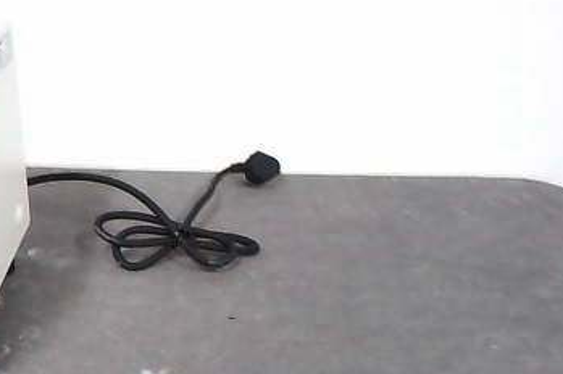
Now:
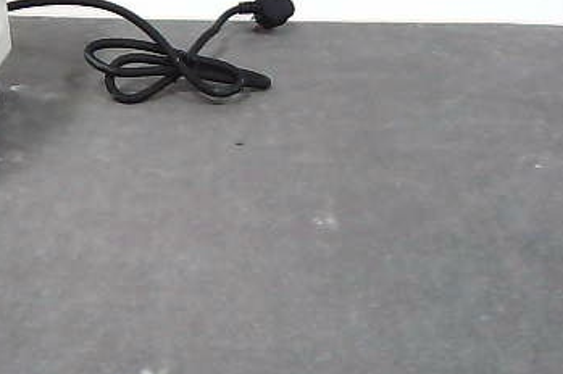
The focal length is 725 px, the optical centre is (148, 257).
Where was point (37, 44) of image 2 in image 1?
[50, 200]
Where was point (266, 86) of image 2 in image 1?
[255, 251]
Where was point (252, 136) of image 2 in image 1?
[242, 309]
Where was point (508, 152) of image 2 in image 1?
[468, 329]
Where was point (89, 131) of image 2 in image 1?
[98, 303]
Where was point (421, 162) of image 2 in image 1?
[391, 340]
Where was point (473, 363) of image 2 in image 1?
out of view
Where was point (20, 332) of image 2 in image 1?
out of view
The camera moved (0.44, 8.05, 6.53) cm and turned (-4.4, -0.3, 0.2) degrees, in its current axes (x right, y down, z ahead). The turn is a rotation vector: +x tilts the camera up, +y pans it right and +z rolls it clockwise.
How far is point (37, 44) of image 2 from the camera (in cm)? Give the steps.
Same point in image 1: (50, 200)
Lens distortion: small
Corrected for the turn = (50, 200) rotated by (4.4, 0.3, -0.2) degrees = (53, 144)
Parallax in y = 144 − 44 = 100 px
Pixels from centre = 144 − 257 = -113 px
Depth = (focal length × move down − pixels from centre × move ahead) / parallax = (725 × 8.05 − (-113) × 6.53) / 100 = (5836.25 − (-737.89)) / 100 = 6574.14 / 100 = 65.7 cm
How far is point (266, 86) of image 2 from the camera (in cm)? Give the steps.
Same point in image 1: (255, 251)
Lens distortion: small
Corrected for the turn = (255, 251) rotated by (4.4, 0.3, -0.2) degrees = (259, 195)
Parallax in y = 195 − 86 = 109 px
Pixels from centre = 195 − 257 = -62 px
Depth = (focal length × move down − pixels from centre × move ahead) / parallax = (725 × 8.05 − (-62) × 6.53) / 109 = (5836.25 − (-404.86)) / 109 = 6241.11 / 109 = 57.3 cm
